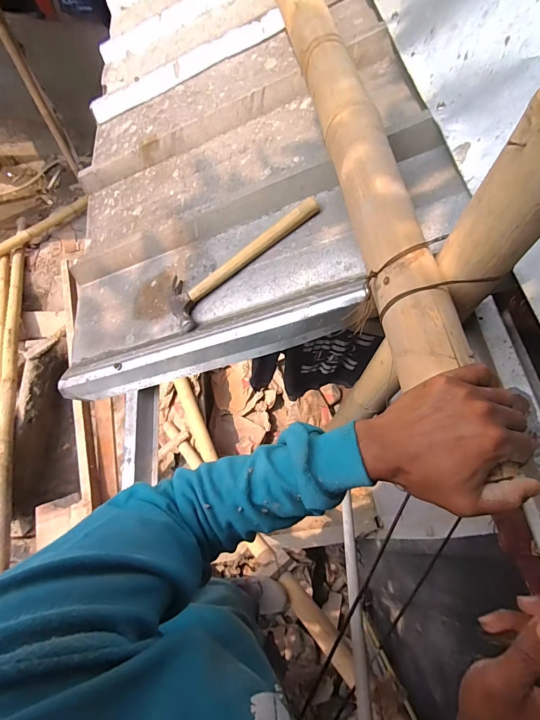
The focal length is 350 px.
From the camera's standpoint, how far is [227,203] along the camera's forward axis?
620 mm

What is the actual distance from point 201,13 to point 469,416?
45.41 inches

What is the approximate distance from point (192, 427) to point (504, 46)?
2.045 meters

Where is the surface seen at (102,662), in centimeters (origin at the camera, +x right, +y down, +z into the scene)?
(-7.7, 13.9, 16.3)

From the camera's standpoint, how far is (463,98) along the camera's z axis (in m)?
0.493

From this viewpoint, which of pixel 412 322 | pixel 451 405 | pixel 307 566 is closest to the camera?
pixel 451 405

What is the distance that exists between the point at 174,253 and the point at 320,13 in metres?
0.427

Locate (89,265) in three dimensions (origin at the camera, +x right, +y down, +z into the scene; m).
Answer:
(-0.370, -0.194, 0.727)

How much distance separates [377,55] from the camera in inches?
24.59

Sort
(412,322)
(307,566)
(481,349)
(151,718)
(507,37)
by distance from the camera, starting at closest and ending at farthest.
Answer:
1. (151,718)
2. (412,322)
3. (481,349)
4. (507,37)
5. (307,566)

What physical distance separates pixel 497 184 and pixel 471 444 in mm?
207

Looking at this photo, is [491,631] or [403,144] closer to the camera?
[491,631]

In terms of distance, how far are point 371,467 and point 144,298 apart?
534 millimetres

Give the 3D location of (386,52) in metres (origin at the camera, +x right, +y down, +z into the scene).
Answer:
(0.204, -0.538, 0.621)

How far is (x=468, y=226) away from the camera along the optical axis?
32.3 cm

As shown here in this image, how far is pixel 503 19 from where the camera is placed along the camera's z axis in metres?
0.463

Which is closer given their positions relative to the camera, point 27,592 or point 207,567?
point 27,592

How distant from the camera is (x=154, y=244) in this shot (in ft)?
2.228

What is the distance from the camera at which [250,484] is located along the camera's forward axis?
32.0cm

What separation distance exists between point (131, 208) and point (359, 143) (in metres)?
0.542

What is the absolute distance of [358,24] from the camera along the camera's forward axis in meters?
0.677

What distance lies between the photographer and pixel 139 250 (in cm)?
68.9

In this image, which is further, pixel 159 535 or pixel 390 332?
pixel 390 332
